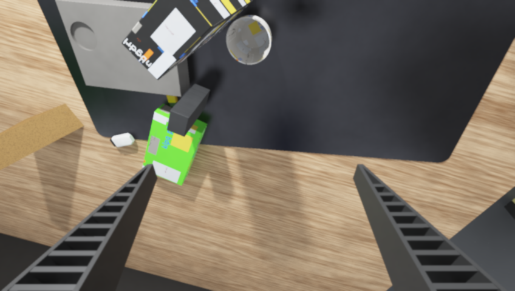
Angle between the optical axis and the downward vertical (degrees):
37
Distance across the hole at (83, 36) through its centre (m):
0.04
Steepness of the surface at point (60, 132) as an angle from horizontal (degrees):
44
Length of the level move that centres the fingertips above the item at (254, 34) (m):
0.05
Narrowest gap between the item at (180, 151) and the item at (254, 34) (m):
0.15
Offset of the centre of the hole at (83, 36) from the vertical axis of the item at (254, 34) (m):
0.24
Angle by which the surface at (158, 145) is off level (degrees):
0
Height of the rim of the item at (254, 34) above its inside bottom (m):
0.04
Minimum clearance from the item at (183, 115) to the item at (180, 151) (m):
0.03
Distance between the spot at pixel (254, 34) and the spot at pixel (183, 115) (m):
0.15
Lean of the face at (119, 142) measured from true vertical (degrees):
90
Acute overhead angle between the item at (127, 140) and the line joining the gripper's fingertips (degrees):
18
